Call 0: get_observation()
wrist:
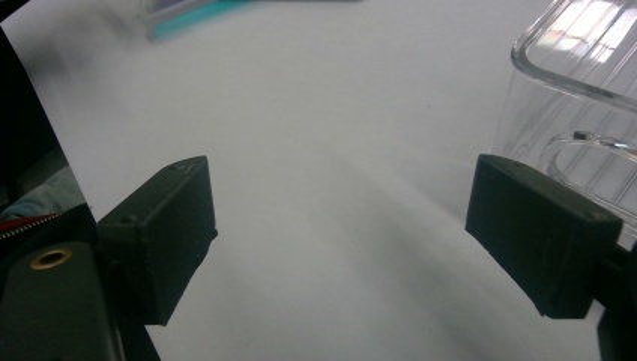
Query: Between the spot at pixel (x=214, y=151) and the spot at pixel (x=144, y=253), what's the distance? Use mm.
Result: 149 mm
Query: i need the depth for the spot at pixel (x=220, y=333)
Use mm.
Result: 152 mm
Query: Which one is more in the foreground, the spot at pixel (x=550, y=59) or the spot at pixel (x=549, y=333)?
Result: the spot at pixel (x=549, y=333)
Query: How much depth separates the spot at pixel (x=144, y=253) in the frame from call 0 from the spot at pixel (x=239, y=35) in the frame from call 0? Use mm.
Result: 196 mm
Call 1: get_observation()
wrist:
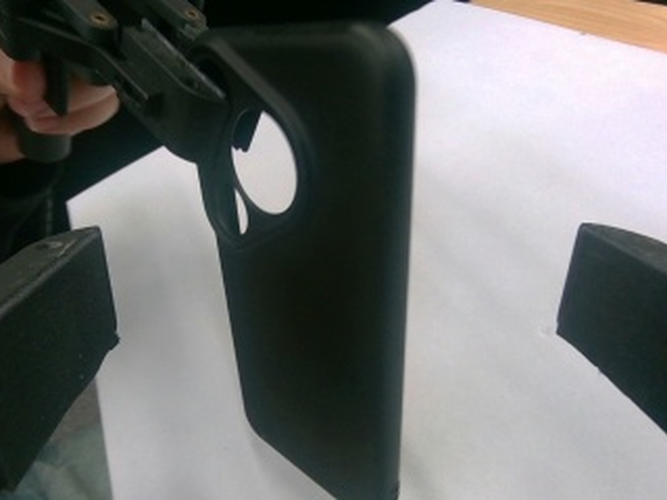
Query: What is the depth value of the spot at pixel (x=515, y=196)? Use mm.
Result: 315 mm
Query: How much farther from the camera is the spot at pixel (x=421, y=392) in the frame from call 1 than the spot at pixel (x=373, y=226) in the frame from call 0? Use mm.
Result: 85 mm
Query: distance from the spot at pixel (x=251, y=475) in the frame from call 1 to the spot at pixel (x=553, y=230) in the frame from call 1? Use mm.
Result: 228 mm
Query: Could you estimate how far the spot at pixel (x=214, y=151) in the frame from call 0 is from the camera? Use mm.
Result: 210 mm
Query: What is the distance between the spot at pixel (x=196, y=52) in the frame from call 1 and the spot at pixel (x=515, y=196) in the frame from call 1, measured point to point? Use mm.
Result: 245 mm
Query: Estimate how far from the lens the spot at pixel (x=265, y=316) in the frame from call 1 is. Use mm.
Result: 160 mm
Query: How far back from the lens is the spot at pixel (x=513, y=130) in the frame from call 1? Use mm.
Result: 361 mm
